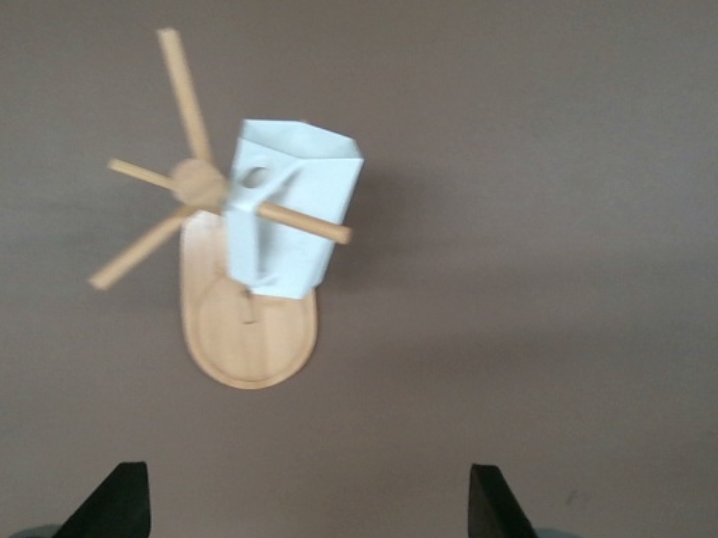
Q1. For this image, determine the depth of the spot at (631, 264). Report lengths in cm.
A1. Approx. 62.7 cm.

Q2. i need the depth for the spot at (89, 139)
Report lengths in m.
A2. Approx. 0.547 m.

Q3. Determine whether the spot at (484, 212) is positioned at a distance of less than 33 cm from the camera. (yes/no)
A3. No.

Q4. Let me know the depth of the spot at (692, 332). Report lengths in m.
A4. Approx. 0.640 m.

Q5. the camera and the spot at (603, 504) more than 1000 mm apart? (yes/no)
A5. No.

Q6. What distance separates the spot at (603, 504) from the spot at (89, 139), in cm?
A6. Approx. 70.2 cm.

